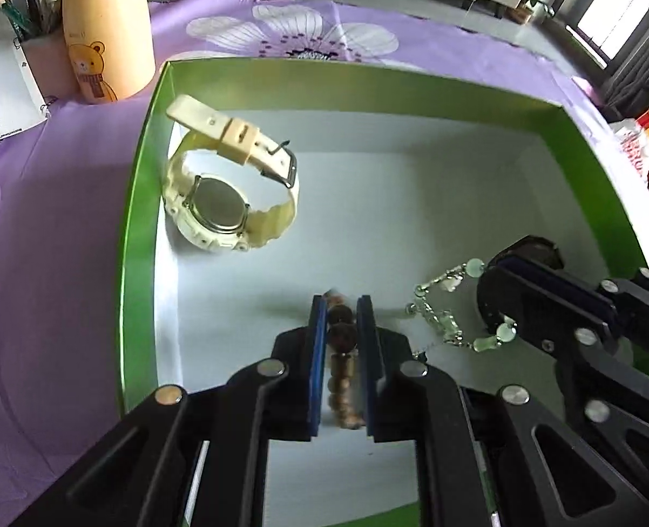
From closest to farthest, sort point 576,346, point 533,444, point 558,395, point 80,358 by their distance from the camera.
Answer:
point 533,444, point 576,346, point 80,358, point 558,395

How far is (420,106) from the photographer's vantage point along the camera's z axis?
0.179 m

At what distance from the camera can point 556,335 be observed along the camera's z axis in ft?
0.301

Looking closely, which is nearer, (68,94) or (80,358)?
(80,358)

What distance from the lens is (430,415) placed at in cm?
6.6

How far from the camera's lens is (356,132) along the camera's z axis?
194mm

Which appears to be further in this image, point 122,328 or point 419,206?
point 419,206

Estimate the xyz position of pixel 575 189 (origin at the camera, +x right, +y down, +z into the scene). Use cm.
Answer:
(18.8, -4.9, 19.2)

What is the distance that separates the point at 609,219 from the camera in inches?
6.54

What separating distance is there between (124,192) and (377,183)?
160 mm

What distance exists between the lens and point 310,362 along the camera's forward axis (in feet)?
0.287

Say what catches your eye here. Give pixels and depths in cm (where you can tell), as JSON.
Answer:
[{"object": "pale green bead bracelet", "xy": [446, 317]}, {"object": "tan bear bottle", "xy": [105, 19], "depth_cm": 13.6}, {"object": "cream watch", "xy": [227, 197], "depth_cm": 16.0}, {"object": "pen holder", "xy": [29, 14]}, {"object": "brown bead bracelet", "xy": [343, 364]}, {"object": "green box", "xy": [140, 213], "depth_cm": 10.4}]

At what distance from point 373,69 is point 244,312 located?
0.141 meters

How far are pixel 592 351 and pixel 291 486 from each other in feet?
0.445

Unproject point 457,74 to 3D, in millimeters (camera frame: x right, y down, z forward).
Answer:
(143, -200, 294)

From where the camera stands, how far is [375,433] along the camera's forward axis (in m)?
0.072

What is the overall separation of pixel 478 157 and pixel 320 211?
142mm

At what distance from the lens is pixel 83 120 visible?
0.183 m
